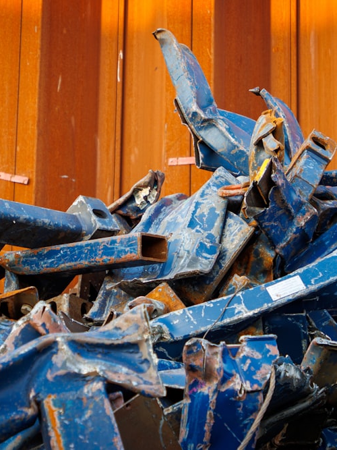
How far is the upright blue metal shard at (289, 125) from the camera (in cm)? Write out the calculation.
Opposite edges: (254, 87), (290, 160)
Actual size ≈ 39.9 cm
Size in pixels = sqrt((290 - 254)^2 + (160 - 87)^2) = 81 px
Focal length ≈ 810 px
Depth = focal length * actual size / size in pixels = 810 * 39.9 / 81 = 399.0 cm
